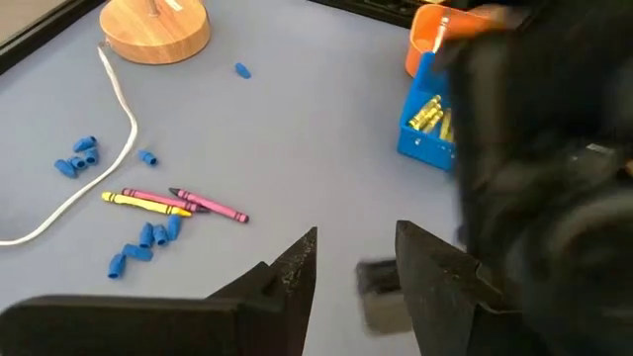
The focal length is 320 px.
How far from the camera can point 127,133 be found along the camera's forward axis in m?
0.37

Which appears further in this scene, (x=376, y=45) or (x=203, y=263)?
(x=376, y=45)

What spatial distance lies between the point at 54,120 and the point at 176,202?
19.4 centimetres

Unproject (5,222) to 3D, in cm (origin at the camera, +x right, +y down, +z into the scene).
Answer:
(-30.1, 3.9, 30.4)

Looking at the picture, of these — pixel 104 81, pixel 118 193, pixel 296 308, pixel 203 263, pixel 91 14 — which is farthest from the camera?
pixel 91 14

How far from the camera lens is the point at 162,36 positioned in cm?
42.6

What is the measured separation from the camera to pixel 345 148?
398 mm

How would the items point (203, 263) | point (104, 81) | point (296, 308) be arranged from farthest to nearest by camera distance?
1. point (104, 81)
2. point (203, 263)
3. point (296, 308)

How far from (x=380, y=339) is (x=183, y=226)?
0.712 feet

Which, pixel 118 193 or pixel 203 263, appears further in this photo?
pixel 118 193

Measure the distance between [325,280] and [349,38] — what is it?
39.2cm

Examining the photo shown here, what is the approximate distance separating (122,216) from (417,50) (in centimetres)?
41.3

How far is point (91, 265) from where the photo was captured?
29.2cm

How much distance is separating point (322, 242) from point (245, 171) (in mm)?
120

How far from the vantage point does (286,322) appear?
0.200ft

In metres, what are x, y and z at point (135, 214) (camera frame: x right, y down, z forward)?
(-0.187, 0.033, 0.323)

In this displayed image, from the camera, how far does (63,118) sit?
1.232 ft

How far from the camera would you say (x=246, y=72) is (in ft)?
1.45

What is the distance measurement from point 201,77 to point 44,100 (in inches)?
7.34

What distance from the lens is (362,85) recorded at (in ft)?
1.51

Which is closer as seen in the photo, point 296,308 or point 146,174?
point 296,308

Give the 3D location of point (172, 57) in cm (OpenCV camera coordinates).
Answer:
(-20.1, -16.9, 43.6)

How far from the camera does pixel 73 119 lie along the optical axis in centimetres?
37.6
